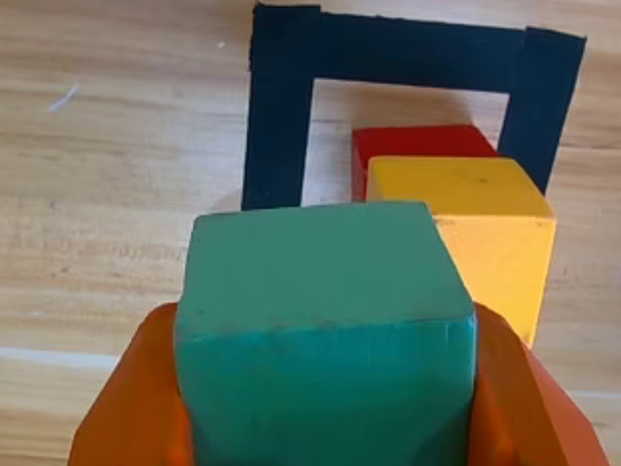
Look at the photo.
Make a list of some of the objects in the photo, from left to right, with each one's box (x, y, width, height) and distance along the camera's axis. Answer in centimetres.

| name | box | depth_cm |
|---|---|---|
| red block | [352, 123, 146, 78] | 24.1 |
| yellow block | [366, 155, 189, 190] | 18.3 |

